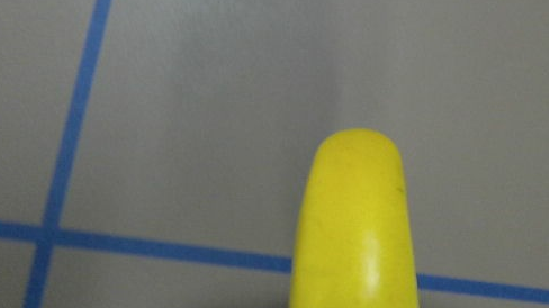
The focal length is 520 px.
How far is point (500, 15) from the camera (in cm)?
43.7
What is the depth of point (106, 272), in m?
0.320
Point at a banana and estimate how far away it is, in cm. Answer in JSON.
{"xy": [354, 291], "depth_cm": 14.3}
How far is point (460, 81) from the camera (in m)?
0.412
